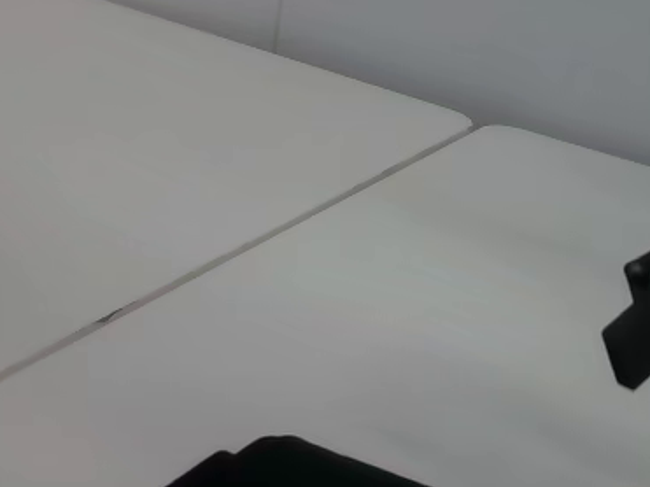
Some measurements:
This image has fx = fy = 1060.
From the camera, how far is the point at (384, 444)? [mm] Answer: Close to 445 millimetres.
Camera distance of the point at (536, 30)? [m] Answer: Roughly 0.873 metres.
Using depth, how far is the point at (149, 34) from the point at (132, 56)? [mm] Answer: Close to 75 millimetres.
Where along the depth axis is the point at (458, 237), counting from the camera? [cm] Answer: Estimated at 65.9 centimetres.
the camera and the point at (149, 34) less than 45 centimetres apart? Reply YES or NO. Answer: NO.
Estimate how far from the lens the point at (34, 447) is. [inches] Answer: Close to 16.0 inches.
